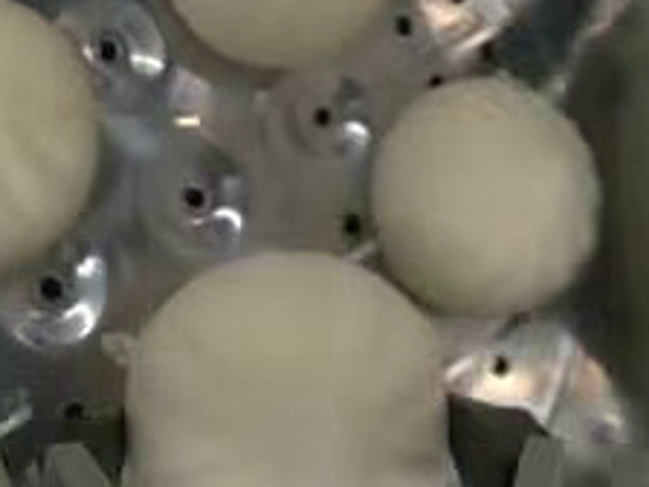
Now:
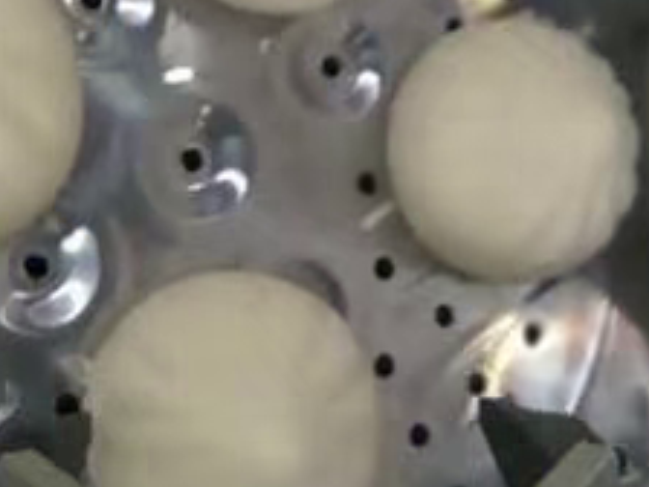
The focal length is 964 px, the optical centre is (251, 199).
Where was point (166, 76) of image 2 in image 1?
[175, 121]
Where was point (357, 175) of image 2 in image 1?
[343, 215]
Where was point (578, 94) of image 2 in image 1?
[542, 149]
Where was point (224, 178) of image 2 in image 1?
[221, 215]
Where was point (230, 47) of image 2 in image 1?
[231, 97]
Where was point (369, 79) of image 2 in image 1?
[356, 129]
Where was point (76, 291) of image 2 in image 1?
[87, 312]
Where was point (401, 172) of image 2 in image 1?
[383, 214]
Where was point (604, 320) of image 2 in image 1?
[567, 355]
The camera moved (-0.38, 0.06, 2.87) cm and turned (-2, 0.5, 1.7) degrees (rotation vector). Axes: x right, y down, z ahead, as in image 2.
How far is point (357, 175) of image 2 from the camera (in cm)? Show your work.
Same point in image 1: (343, 215)
Lens distortion: small
Without the rotation = (343, 215) rotated by (2, -0.5, -1.7) degrees = (334, 179)
Shift in x = 334 - 357 = -23 px
Pixels from centre = 334 - 251 = 83 px
Depth = (focal length · move right - pixels from centre · move ahead) / shift = (964 · (-0.38) - 83 · 2.87) / (-23) = (-366.32 - 238.21) / (-23) = -604.53 / (-23) = 26.3 cm
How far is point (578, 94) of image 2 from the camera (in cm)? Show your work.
Same point in image 1: (542, 149)
Lens distortion: small
Without the rotation = (542, 149) rotated by (2, -0.5, -1.7) degrees = (531, 107)
Shift in x = 531 - 578 = -47 px
Pixels from centre = 531 - 251 = 280 px
Depth = (focal length · move right - pixels from centre · move ahead) / shift = (964 · (-0.38) - 280 · 2.87) / (-47) = (-366.32 - 803.6) / (-47) = -1169.92 / (-47) = 24.9 cm
